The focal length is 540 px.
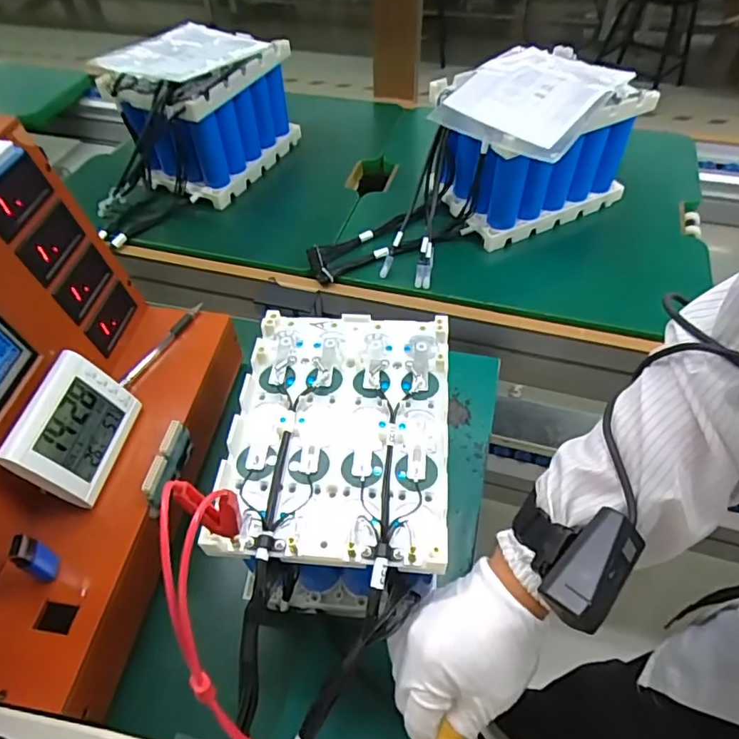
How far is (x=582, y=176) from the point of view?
0.758m

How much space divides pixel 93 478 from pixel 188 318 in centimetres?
21.2

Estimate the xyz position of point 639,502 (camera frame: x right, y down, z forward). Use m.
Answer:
(0.168, 0.083, 0.338)

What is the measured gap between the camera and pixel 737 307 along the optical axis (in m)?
0.322

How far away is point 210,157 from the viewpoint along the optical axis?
2.614 feet

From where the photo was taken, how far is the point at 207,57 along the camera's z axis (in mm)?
777

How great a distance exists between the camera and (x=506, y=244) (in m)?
0.766

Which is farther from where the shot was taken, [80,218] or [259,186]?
[259,186]

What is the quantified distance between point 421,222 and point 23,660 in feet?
2.192

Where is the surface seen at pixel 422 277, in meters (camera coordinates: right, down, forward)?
(0.069, -0.120, 0.709)

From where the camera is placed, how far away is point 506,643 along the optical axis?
0.340 metres

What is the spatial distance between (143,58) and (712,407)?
80.5 centimetres

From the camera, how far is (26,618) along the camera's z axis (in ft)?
1.390

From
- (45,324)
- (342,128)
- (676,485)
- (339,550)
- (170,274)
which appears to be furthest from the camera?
(342,128)

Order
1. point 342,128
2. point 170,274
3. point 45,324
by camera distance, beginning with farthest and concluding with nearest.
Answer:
point 342,128
point 170,274
point 45,324

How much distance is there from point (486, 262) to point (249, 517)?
0.521 m

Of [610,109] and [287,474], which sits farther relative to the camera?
[610,109]

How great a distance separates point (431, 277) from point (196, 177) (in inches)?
15.80

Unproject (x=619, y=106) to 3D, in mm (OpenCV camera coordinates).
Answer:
(316, -332, 692)

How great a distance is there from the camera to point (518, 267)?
77.4 cm

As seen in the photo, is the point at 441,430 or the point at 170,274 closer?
the point at 441,430

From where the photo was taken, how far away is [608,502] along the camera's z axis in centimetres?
35.0

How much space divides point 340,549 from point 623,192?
706 millimetres
